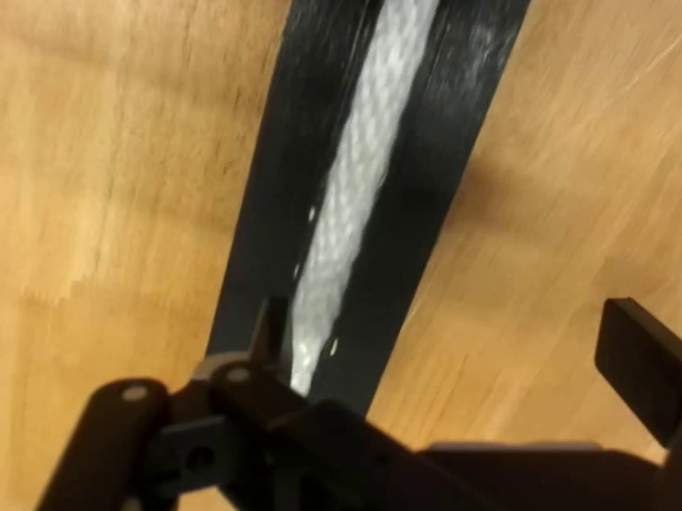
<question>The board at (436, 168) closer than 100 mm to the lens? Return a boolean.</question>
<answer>false</answer>
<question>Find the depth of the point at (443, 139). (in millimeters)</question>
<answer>182 mm</answer>
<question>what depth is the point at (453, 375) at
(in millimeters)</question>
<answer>286 mm</answer>
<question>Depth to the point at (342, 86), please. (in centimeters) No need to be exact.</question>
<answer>18 cm</answer>
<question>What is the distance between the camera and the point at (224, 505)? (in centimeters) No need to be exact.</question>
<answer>33 cm</answer>
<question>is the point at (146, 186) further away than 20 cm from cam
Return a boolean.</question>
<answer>true</answer>
